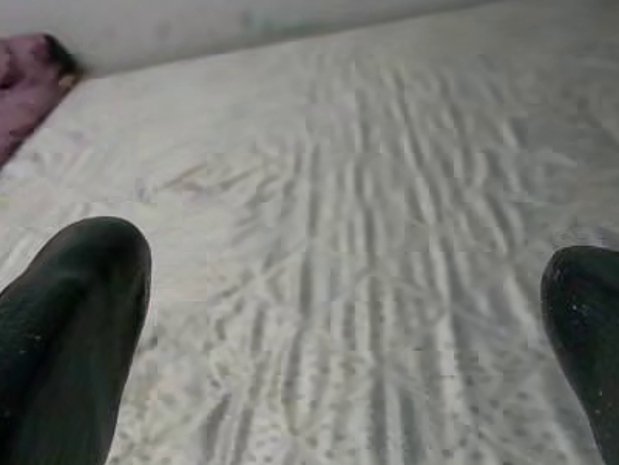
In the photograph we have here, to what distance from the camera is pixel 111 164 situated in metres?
0.978

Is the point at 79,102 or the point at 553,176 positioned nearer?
the point at 553,176

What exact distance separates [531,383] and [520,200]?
0.854ft

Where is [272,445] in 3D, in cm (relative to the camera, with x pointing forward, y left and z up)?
(49.5, 2.9, -16.7)

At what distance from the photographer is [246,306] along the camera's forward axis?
2.092ft

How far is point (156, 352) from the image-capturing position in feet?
1.998

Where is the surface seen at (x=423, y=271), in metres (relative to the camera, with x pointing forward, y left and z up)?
(0.630, -0.114, -0.038)

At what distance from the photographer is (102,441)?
0.086 m

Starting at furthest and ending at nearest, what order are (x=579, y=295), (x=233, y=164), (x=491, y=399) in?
1. (x=233, y=164)
2. (x=491, y=399)
3. (x=579, y=295)

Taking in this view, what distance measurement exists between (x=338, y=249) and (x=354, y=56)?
567 mm

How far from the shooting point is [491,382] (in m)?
0.505

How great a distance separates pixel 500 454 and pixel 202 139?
680 mm

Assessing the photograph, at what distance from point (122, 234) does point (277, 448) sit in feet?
1.412

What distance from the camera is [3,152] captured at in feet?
3.555

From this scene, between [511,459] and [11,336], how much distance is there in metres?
0.444

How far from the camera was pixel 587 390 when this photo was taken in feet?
0.297

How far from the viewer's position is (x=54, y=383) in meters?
0.068

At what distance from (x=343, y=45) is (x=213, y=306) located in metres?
0.715

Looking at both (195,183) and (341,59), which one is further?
(341,59)

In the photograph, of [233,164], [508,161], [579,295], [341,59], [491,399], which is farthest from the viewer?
[341,59]

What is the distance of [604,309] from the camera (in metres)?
0.084

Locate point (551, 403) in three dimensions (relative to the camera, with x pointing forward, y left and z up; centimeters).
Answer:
(47.8, -18.4, -13.0)

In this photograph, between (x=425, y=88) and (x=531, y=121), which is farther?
(x=425, y=88)
